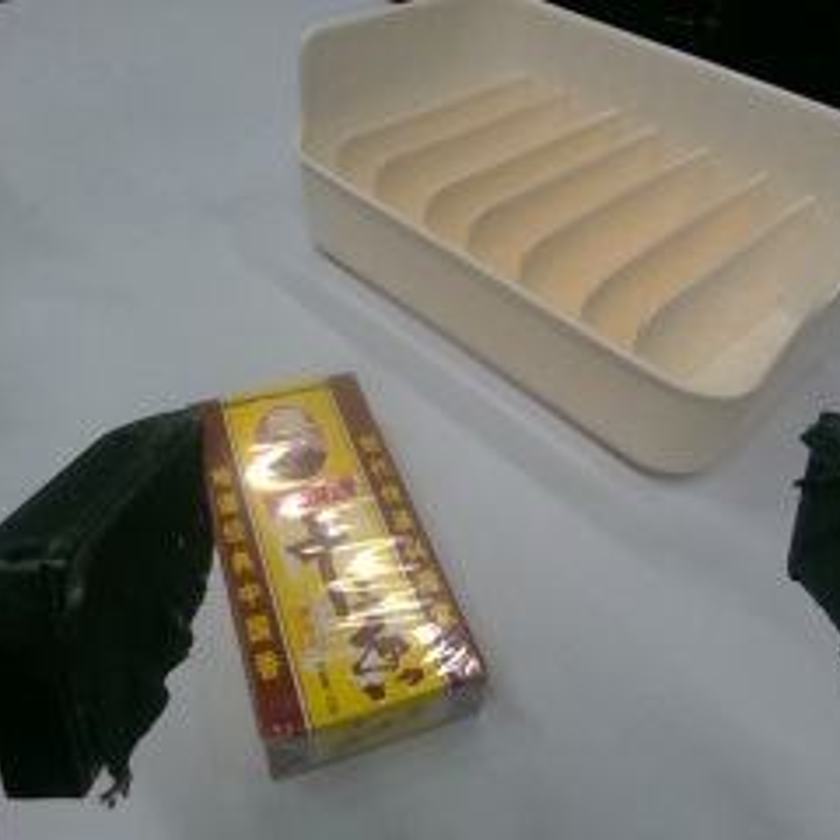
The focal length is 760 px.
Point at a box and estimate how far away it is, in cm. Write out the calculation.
Position in the image: (362, 659)
Edges: (228, 593), (432, 542)
Span in pixels = sqrt((432 - 228)^2 + (593 - 542)^2) = 210 px
True span: about 5.8 cm
Distance = focal length * true span / span in pixels = 760 * 5.8 / 210 = 21.0 cm
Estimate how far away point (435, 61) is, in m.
0.371
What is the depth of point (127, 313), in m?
0.322
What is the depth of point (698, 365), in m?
0.306
